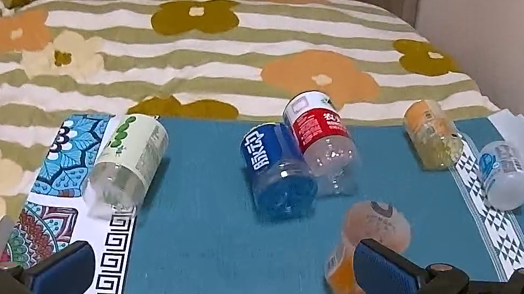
Prompt: If objects are stored in an array ordered by image column, with index 0 at the left, which gets index 0: the red cup at pixel (319,135) or the yellow cup at pixel (432,135)?
Response: the red cup

Prompt: If a pan meant to centre the yellow cup at pixel (432,135) went the right way but far too far, which edge of the view would the yellow cup at pixel (432,135) drift toward, left or right?
Response: left

Prompt: Which sideways nudge to the blue cup at pixel (279,172) is the risky one with the orange cup at pixel (376,221) nearby, left or right from the camera's view?
Response: right

Prompt: On which side should I place a label so it stays clear of the pale blue-print cup at pixel (503,175), left or right?
Response: left

Prompt: Which side of the orange cup at pixel (376,221) is the inner side, facing the pale blue-print cup at pixel (503,175), in the image, left or right?
Response: right

